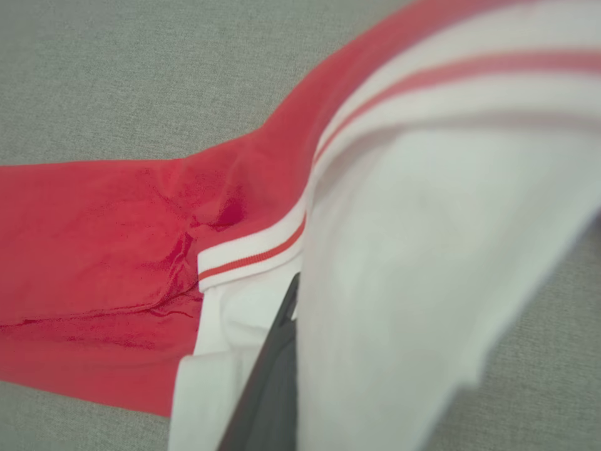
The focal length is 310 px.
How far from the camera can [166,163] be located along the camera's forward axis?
185mm

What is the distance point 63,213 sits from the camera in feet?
0.61

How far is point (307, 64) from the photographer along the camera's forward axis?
0.20 metres

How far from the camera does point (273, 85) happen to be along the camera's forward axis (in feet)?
0.66

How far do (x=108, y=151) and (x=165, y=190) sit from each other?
0.06 meters

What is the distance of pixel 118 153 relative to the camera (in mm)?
199

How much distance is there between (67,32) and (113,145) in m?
0.12

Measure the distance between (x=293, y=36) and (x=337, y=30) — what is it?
2.9 centimetres

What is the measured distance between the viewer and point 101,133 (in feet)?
0.68

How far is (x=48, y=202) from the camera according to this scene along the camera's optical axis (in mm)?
191

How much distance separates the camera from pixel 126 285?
0.544ft

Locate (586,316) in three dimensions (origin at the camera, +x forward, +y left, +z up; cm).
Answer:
(13.9, -14.2, -4.5)

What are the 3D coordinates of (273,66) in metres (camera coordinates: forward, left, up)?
(0.205, 0.017, 0.101)

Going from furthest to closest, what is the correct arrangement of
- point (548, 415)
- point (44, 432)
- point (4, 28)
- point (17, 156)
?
point (4, 28)
point (17, 156)
point (44, 432)
point (548, 415)

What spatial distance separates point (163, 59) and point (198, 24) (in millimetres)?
36

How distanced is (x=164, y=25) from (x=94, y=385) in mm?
238

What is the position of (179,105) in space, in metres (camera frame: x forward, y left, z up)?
(0.204, 0.076, 0.075)

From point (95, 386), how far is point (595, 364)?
0.839ft

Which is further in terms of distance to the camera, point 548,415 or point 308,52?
point 308,52

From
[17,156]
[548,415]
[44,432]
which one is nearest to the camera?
[548,415]

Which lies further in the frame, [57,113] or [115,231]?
[57,113]

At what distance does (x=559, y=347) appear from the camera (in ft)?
0.45

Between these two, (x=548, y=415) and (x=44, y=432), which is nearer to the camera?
(x=548, y=415)
